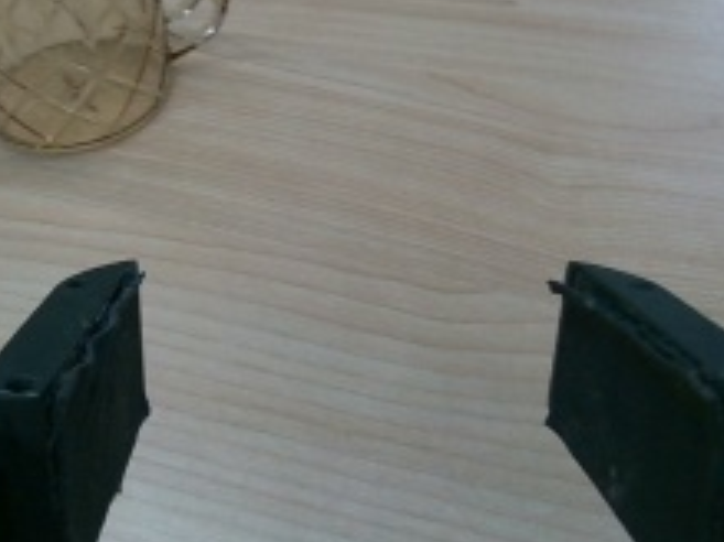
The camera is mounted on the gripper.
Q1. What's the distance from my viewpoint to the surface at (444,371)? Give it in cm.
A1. roughly 18.8 cm

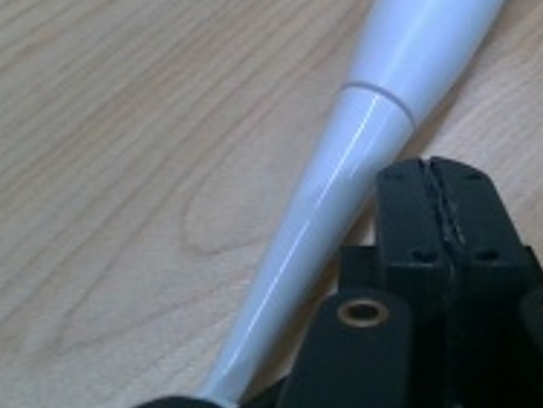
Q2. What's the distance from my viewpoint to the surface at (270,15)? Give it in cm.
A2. roughly 14.2 cm

